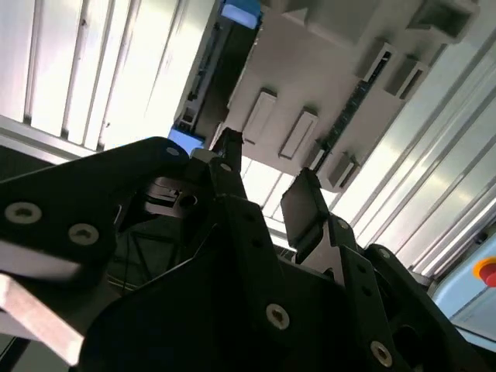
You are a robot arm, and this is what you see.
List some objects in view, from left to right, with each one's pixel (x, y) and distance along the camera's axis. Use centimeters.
light blue control box: [470, 305], 42.1 cm
red emergency stop button: [485, 270], 37.6 cm

